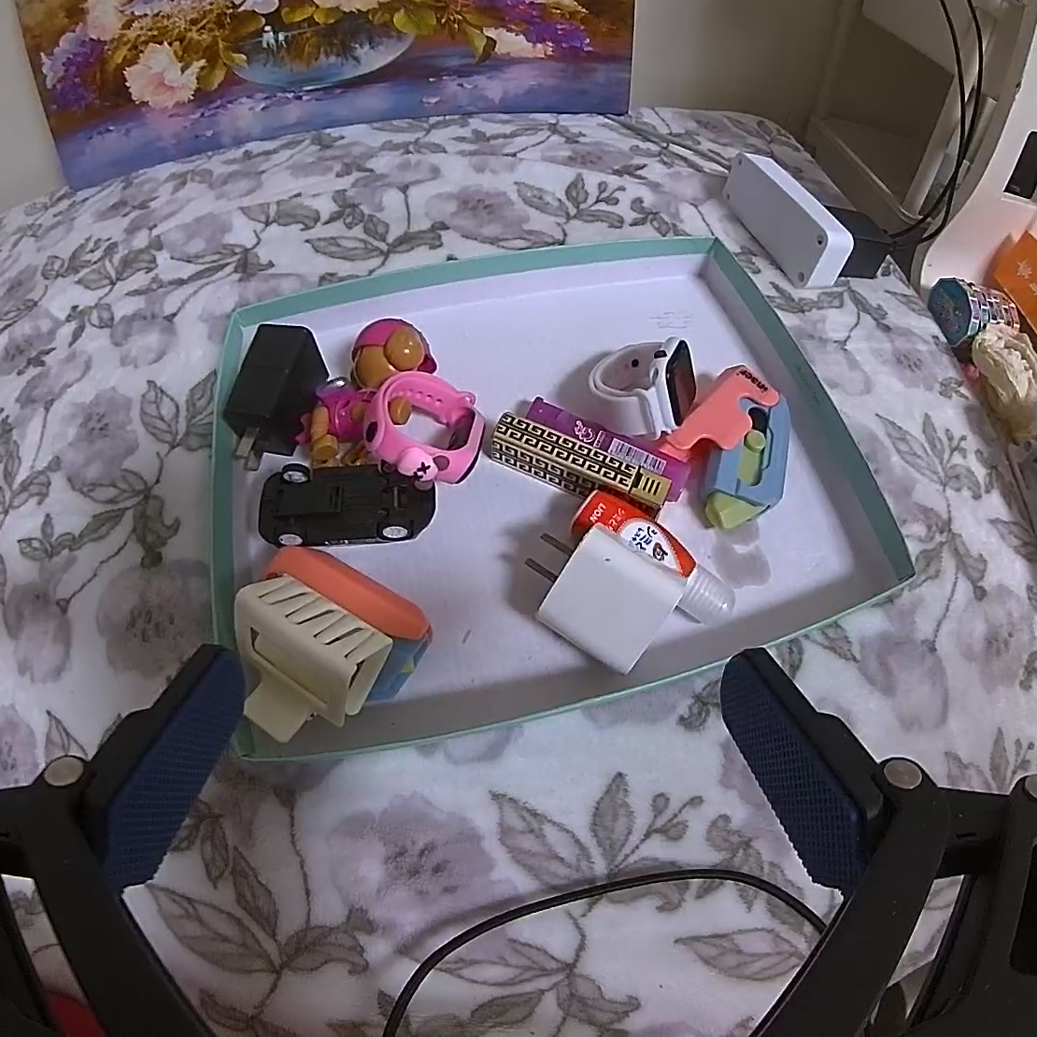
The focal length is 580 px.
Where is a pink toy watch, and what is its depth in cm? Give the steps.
Position in the image: (428, 393)
Edge pixels: (372, 401), (477, 455)
Size in the image = √((477 − 372)² + (455 − 401)²) = 118 px
Actual size ≈ 4.7 cm
Distance from the camera = focal length × actual size / size in the image = 580 × 4.7 / 118 = 23.1 cm
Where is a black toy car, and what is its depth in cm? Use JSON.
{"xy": [329, 507], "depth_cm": 22.5}
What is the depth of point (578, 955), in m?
0.156
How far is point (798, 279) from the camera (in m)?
0.325
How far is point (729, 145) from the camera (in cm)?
43.1
